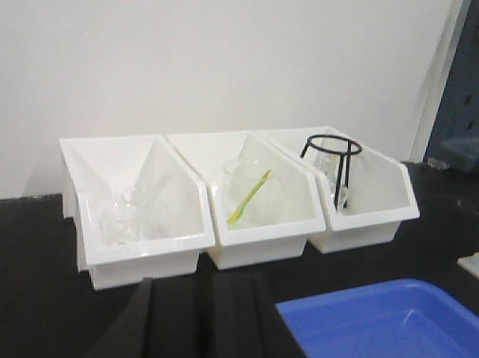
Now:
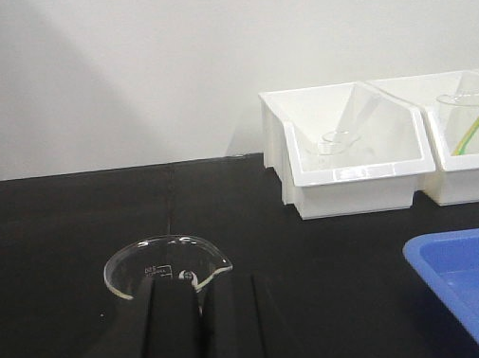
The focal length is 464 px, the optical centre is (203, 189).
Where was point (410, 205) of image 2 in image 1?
[194, 270]
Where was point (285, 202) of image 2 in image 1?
[79, 268]
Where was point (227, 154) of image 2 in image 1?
[24, 194]
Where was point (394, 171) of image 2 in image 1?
[179, 247]
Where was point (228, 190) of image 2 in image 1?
[19, 248]
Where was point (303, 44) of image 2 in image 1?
[106, 90]
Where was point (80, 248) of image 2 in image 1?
out of view
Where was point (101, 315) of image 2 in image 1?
out of view
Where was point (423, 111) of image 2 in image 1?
[208, 186]
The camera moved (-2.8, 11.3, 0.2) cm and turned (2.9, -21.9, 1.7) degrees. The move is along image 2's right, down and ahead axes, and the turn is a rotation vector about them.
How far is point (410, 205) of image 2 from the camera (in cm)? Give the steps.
Match in image 1: (194, 270)
Lens distortion: small
With the camera's turn undone = (194, 270) rotated by (-2.9, 21.9, -1.7) degrees = (383, 299)
Shift in y = 299 - 205 = 94 px
Pixels from centre = 299 - 189 = 110 px
Depth = (focal length * move down - pixels from centre * move ahead) / shift = (464 * 11.3 - 110 * 0.2) / 94 = (5243.2 - 22) / 94 = 5221.2 / 94 = 55.5 cm
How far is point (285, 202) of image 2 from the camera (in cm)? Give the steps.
Match in image 1: (79, 268)
Lens distortion: small
With the camera's turn undone = (79, 268) rotated by (-2.9, 21.9, -1.7) degrees = (262, 291)
Shift in y = 291 - 202 = 89 px
Pixels from centre = 291 - 189 = 102 px
Depth = (focal length * move down - pixels from centre * move ahead) / shift = (464 * 11.3 - 102 * 0.2) / 89 = (5243.2 - 20.4) / 89 = 5222.8 / 89 = 58.7 cm
